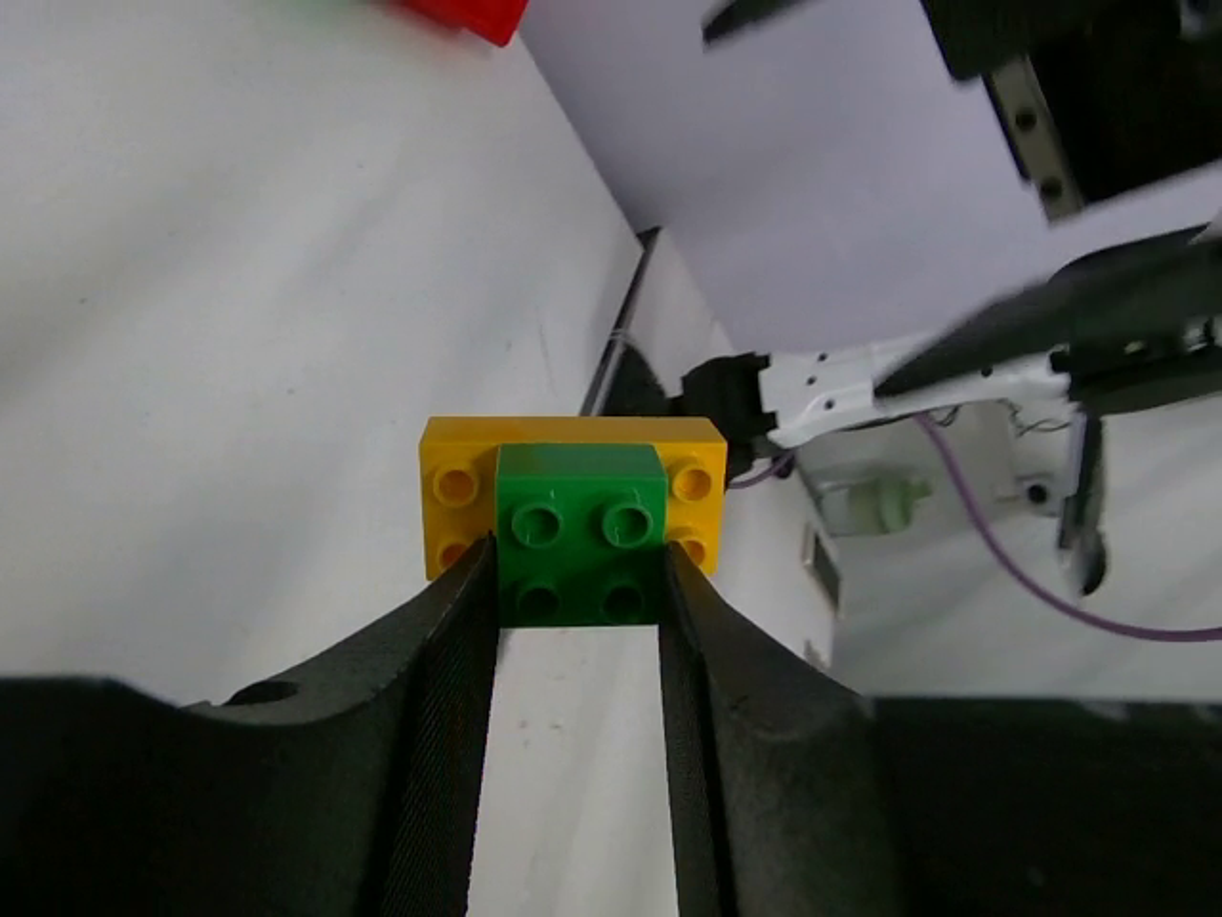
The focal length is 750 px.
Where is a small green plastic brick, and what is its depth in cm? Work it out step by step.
Position in the image: (579, 507)
Edges: (582, 444), (582, 625)
Size in the image = 625 - 444 = 181 px
Physical size: about 3.6 cm
Depth = focal length * physical size / size in the image = 750 * 3.6 / 181 = 14.9 cm
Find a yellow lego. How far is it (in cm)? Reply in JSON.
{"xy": [461, 447], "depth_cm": 15.3}
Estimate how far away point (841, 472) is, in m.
1.116
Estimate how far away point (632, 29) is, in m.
0.662
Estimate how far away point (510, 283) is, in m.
0.572
